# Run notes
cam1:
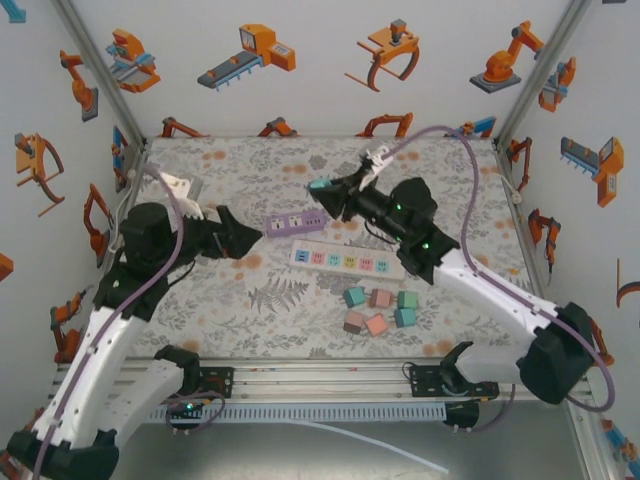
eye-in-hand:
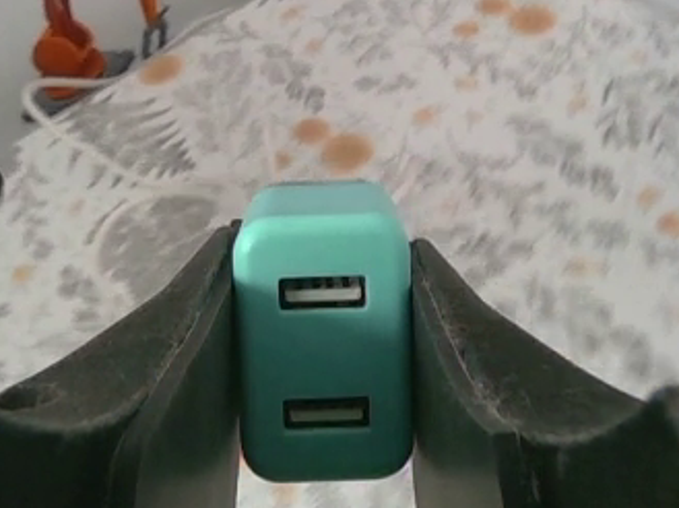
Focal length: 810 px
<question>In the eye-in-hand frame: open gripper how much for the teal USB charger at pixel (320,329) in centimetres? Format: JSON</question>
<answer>{"result_cm": 2.1}</answer>
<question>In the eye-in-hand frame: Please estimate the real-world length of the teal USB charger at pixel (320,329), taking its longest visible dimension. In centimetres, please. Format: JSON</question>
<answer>{"result_cm": 4.6}</answer>
